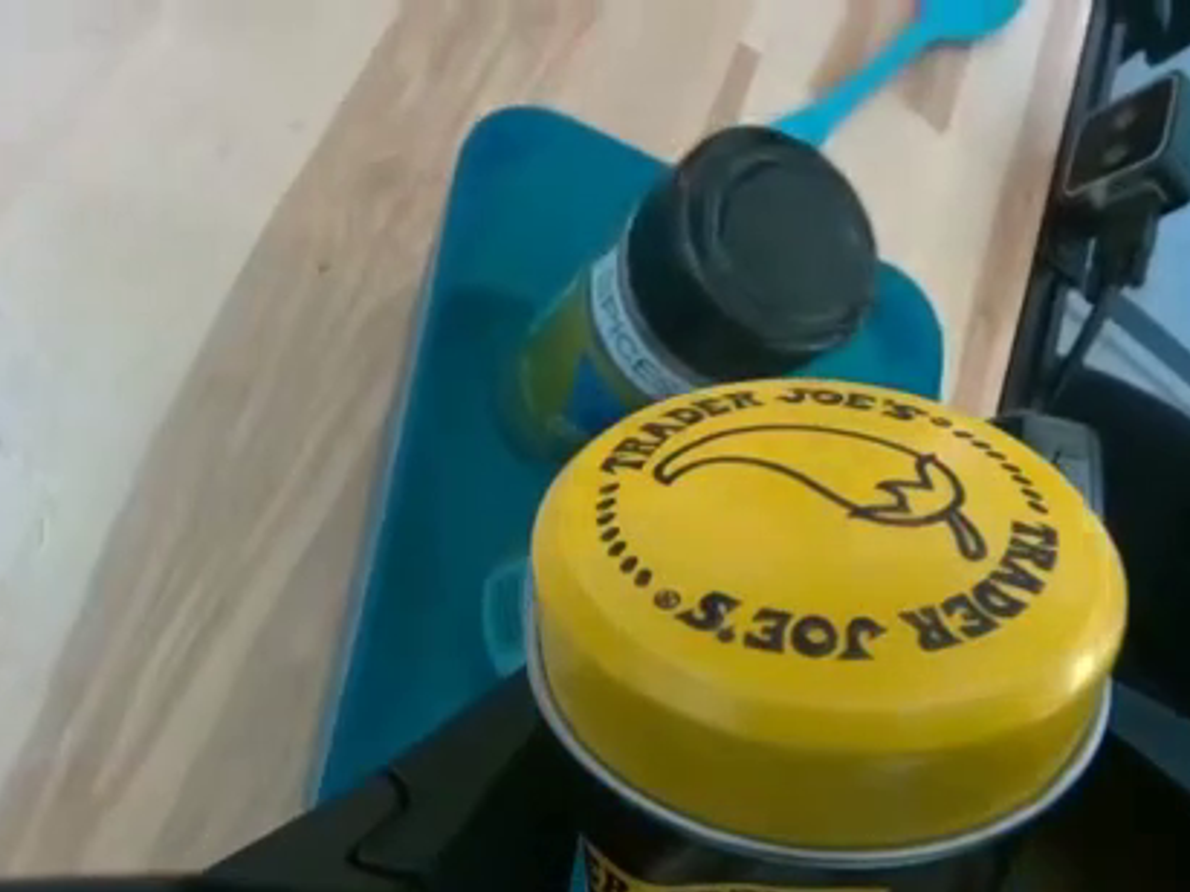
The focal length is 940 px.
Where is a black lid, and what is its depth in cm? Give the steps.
Pixel: (754, 259)
Endpoints: (672, 178), (838, 344)
Size in the image = √((838 - 672)² + (344 - 178)²) = 235 px
Real size ≈ 4.1 cm
Depth = focal length × real size / size in the image = 940 × 4.1 / 235 = 16.4 cm
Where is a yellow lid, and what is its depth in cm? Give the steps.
Pixel: (832, 577)
Endpoints: (537, 615), (1121, 615)
Size in the image = 1121 - 537 = 584 px
Real size ≈ 4.4 cm
Depth = focal length × real size / size in the image = 940 × 4.4 / 584 = 7.1 cm
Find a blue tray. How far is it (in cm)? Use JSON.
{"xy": [554, 178], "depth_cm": 26.8}
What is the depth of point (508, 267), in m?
0.256
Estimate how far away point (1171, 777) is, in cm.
7.3
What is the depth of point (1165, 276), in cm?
191.4
